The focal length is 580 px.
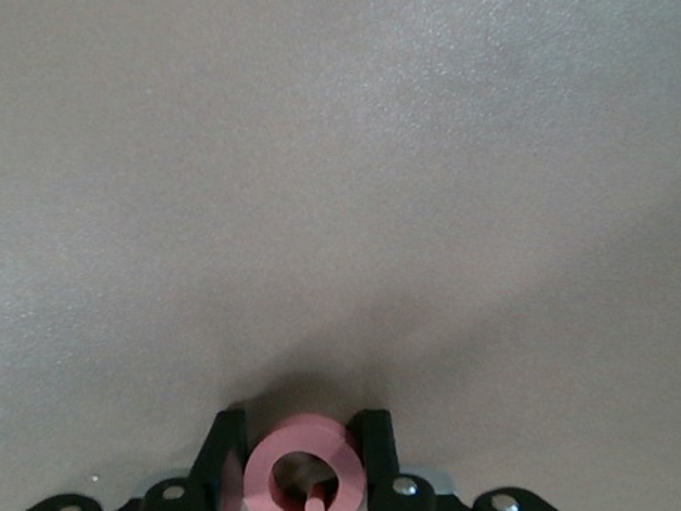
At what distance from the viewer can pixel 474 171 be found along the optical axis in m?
0.15

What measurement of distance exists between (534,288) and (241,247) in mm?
81

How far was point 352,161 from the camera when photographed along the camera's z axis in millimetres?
154

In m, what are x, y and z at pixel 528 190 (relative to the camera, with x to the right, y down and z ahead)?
(0.051, -0.017, 0.154)

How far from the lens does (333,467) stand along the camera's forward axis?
150 millimetres

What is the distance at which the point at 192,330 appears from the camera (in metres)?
0.16

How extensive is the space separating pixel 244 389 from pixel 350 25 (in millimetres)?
103

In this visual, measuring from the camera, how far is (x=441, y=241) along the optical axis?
156 millimetres

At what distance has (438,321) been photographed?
0.16 metres

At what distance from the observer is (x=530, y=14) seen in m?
0.15

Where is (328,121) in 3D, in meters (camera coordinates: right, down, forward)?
(-0.003, -0.036, 0.153)

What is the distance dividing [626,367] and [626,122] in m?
0.07

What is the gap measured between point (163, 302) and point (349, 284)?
51mm

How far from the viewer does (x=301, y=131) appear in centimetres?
15.4

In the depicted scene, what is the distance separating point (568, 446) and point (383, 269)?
2.82 inches

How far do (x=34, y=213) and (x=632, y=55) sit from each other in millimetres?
168

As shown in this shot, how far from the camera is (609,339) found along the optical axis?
0.16 meters

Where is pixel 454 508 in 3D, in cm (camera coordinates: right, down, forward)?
(2.3, 5.2, 11.9)
